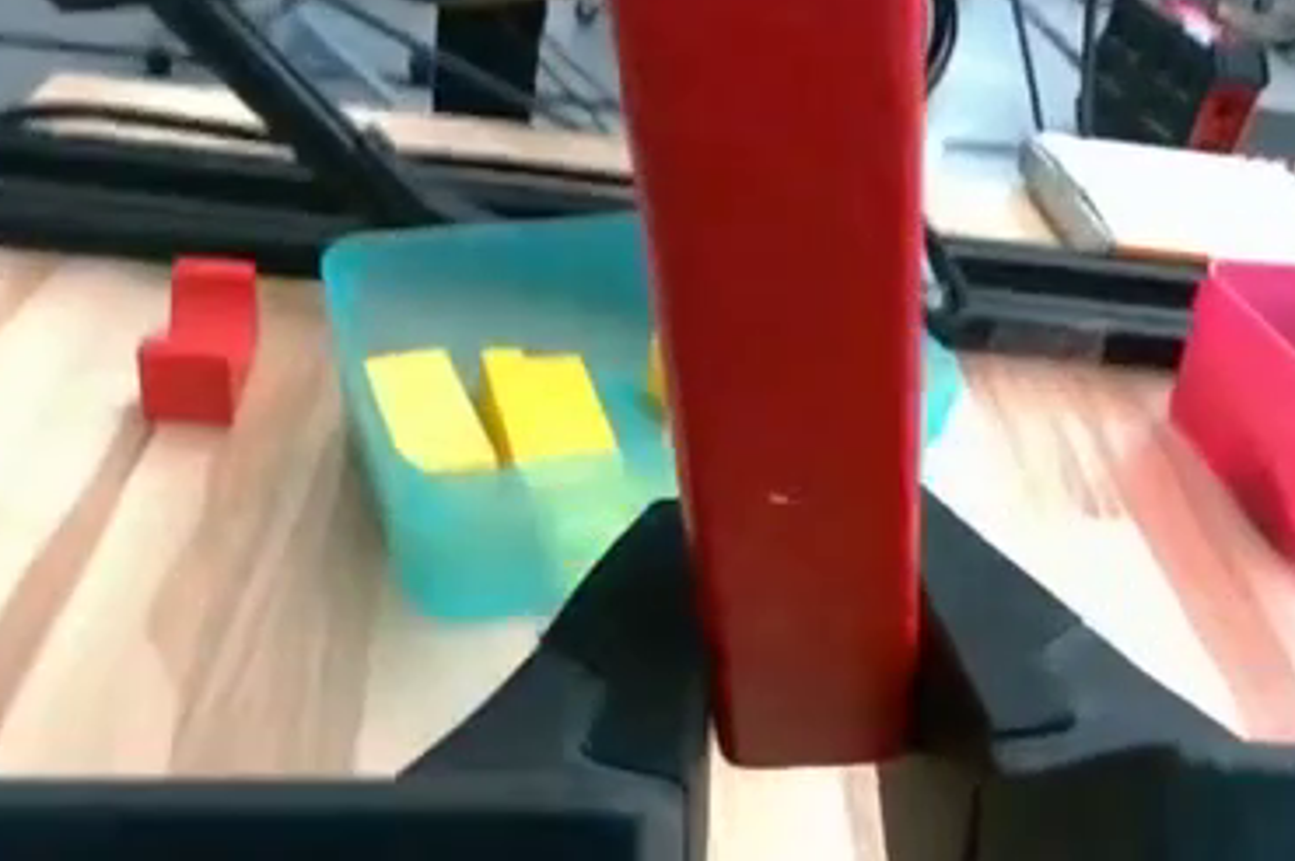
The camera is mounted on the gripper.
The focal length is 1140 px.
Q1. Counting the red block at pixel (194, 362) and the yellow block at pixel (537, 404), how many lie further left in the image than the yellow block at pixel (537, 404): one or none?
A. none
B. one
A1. B

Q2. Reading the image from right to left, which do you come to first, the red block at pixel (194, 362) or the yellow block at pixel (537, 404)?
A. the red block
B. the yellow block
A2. B

